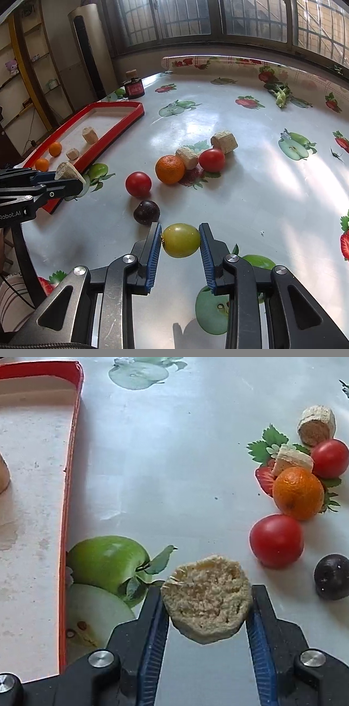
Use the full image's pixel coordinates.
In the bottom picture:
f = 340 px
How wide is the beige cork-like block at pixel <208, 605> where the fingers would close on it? About 0.028 m, judging by the image.
